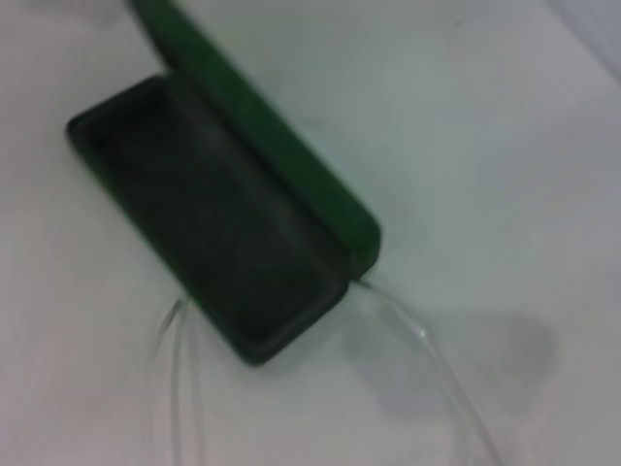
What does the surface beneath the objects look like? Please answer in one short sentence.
It is a plain, pale grey or whitish surface.
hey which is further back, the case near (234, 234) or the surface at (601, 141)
The surface at (601, 141) lies farther out.
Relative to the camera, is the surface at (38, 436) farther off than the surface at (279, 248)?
no
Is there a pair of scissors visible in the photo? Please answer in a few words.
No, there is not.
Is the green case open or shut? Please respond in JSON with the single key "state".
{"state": "open"}
